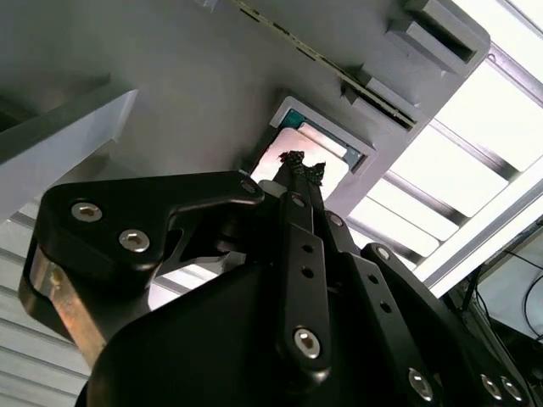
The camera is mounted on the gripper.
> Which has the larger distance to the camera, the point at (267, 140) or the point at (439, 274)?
point at (439, 274)
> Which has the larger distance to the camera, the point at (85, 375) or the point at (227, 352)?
point at (85, 375)
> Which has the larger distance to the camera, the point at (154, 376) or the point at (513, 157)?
point at (513, 157)
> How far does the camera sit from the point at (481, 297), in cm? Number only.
110.4
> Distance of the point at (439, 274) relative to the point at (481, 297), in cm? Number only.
106.9
